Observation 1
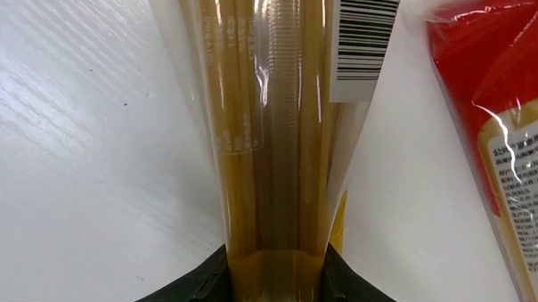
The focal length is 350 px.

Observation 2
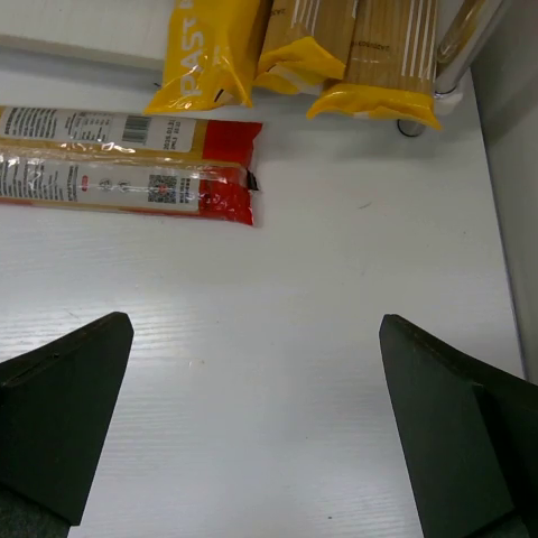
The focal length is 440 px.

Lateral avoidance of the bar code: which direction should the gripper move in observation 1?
left
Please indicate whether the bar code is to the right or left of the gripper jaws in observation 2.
left
